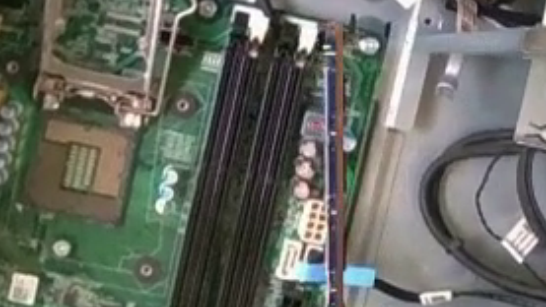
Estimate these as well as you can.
Q: Is the breadth of the square processor socket at (79,168) smaller than 6 cm? Write 1 for yes and 0 for no.
A: 1
Q: Camera distance of the square processor socket at (79,168)? Reply in plain English.
A: That's 34 cm.
